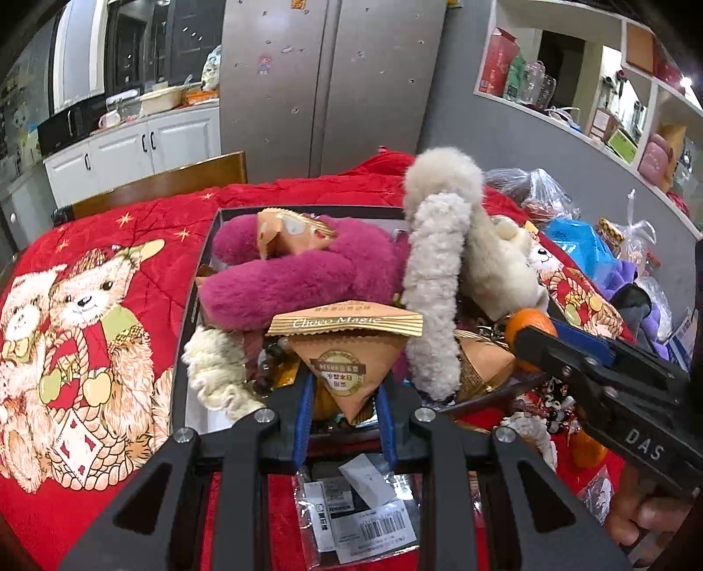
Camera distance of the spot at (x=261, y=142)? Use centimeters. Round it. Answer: 95 centimeters
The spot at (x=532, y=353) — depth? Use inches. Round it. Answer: 5 inches
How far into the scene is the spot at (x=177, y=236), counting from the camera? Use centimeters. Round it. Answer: 26 centimeters
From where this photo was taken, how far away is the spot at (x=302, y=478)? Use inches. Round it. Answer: 5 inches
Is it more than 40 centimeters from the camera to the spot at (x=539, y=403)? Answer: no
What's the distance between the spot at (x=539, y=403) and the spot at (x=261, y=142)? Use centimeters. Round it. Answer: 118 centimeters
